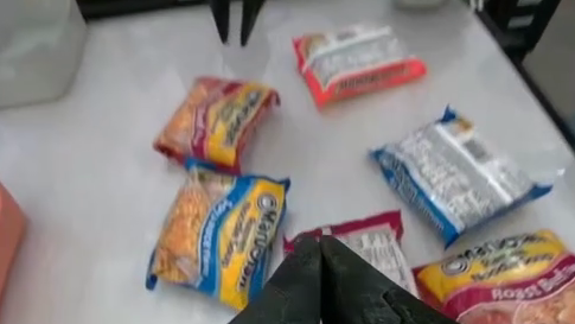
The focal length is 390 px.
From where the picture was taken, the top packet at pixel (353, 59) is about 46.7 cm away.
In the plane normal to the approach direction, the tool must move to align with the top packet at pixel (353, 59) by 6.9 cm right and 3.8 cm up.
